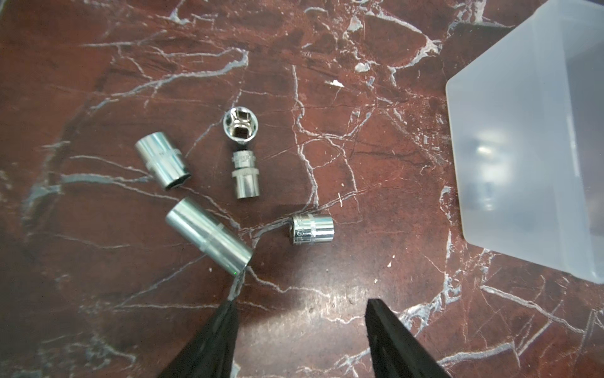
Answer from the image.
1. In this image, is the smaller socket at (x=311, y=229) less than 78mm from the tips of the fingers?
yes
